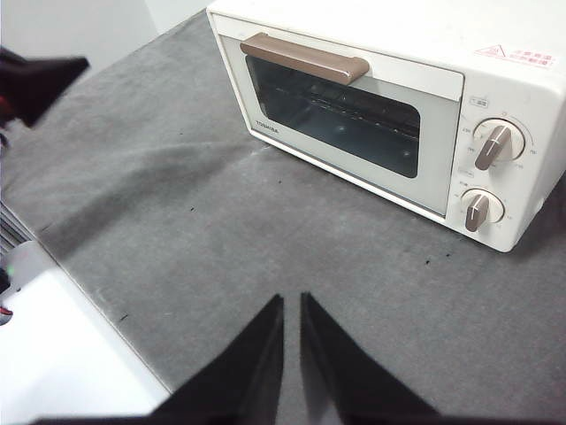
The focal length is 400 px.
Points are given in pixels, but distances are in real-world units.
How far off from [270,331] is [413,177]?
1.079ft

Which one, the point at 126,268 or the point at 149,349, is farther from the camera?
the point at 126,268

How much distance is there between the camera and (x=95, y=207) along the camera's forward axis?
0.559 meters

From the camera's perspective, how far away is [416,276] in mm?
401

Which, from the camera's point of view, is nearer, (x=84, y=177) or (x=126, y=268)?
(x=126, y=268)

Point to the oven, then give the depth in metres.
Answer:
[531,106], 0.263 metres

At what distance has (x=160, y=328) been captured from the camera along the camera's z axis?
0.418m

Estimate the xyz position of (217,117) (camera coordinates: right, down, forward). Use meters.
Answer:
(-0.116, -0.151, 0.642)

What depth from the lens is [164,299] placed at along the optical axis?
440 mm

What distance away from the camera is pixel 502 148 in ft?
0.950

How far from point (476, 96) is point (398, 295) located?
19.7 cm

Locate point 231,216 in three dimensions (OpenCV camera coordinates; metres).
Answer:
(-0.074, 0.007, 0.500)

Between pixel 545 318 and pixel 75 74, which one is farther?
pixel 75 74

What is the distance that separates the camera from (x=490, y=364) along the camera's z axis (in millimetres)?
338

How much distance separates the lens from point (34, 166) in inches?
25.63

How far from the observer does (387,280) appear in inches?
15.93

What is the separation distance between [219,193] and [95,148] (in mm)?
265

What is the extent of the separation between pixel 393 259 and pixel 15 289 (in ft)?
1.480
